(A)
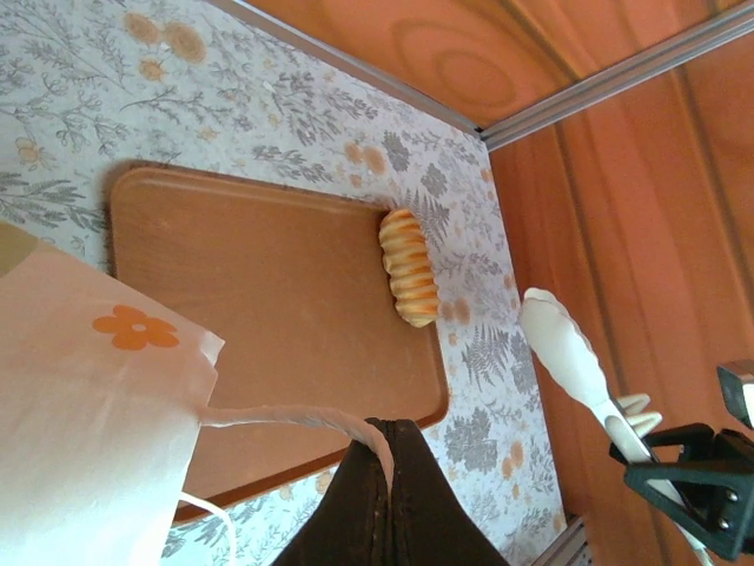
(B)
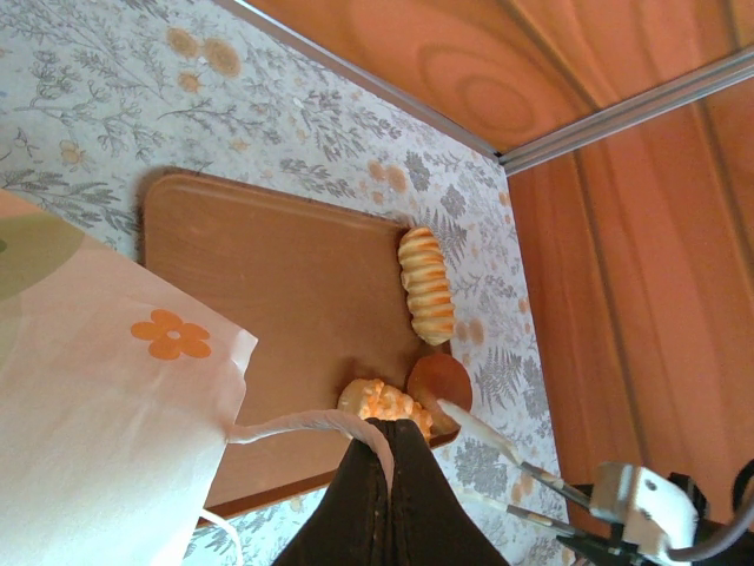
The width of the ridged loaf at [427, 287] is 56mm.
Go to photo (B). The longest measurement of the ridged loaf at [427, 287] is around 147mm.
